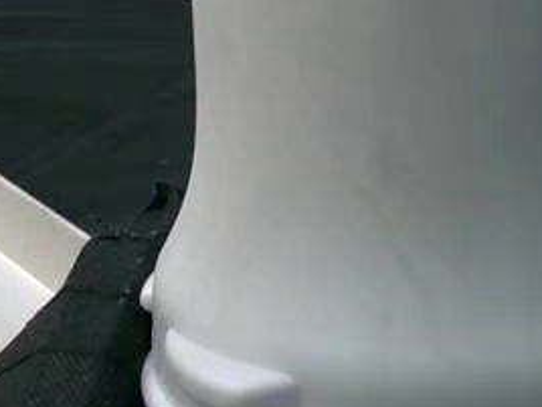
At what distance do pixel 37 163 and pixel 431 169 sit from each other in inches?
13.59

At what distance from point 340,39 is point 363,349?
0.83 inches

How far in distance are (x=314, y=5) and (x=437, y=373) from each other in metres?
0.026

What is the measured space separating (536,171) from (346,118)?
0.55 inches

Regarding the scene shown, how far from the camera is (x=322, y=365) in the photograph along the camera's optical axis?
58mm

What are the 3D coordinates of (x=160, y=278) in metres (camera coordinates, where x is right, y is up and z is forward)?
(-0.009, -0.006, 0.070)

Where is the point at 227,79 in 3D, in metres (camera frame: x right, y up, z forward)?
(-0.003, 0.009, 0.061)

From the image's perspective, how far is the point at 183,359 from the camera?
0.207ft

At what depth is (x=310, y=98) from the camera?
57 mm

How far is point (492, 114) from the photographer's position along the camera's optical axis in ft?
0.181

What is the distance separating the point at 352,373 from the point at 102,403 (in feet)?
0.061

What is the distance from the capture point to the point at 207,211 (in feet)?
0.215

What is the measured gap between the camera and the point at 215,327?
0.207 feet

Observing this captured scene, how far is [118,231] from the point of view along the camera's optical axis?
81 mm

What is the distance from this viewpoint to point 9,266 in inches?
12.00

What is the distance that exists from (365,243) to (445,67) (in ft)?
0.044

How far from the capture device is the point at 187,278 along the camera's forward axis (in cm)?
6.6

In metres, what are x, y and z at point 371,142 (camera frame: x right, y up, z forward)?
(0.007, 0.004, 0.056)
